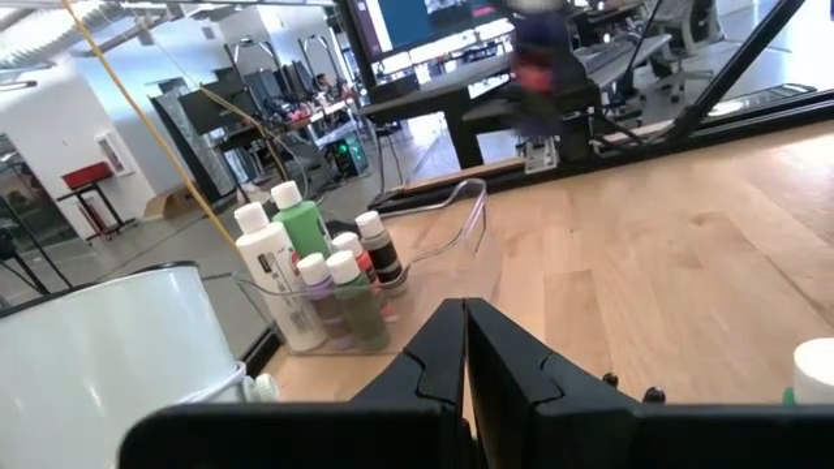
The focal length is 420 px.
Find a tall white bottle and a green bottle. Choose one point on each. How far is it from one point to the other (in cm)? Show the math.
Tall white bottle: pixel (265, 245), depth: about 41.0 cm
Green bottle: pixel (300, 215), depth: about 44.4 cm
Difference in the image plane: about 4.0 cm
Depth difference = 44.4 - 41.0 = 3.4 cm
Distance = sqrt(difference in the image plane^2 + depth difference^2) = sqrt(4.0^2 + 3.4^2) = 5.2 cm
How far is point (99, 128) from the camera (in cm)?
498.5
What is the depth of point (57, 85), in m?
4.80
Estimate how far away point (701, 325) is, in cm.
31.9
